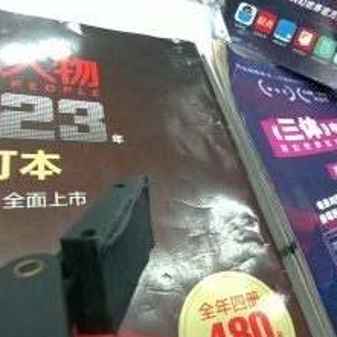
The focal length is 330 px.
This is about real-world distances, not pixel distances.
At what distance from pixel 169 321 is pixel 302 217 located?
7.8 cm

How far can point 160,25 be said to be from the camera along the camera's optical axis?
0.220 metres

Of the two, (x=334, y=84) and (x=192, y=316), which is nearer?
(x=192, y=316)

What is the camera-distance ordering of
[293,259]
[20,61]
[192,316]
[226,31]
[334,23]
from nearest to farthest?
[192,316], [293,259], [20,61], [334,23], [226,31]

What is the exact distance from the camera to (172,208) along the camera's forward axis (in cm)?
13.6

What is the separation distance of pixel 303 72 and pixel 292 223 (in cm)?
12.1

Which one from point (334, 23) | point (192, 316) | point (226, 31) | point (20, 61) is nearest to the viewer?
point (192, 316)

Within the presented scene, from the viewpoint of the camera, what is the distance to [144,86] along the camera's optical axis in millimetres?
173

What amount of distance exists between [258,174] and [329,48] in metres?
0.113

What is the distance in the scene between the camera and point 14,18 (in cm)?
17.3

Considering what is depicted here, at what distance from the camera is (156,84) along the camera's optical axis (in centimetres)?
17.7

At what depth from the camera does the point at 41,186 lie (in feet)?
0.410

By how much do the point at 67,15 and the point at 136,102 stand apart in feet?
0.226

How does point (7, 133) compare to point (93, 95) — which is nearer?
point (7, 133)

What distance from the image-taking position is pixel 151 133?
0.512 feet

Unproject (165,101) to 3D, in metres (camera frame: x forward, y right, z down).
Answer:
(0.172, -0.001, -0.034)

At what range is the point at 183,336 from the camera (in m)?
0.108

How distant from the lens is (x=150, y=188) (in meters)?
0.138

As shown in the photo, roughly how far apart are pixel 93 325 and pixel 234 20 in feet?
0.698

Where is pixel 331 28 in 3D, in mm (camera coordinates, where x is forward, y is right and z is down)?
(200, 105, -91)

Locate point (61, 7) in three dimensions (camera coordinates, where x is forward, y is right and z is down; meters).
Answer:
(0.195, -0.057, -0.089)

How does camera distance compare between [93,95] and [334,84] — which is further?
[334,84]

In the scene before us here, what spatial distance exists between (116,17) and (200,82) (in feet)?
0.216
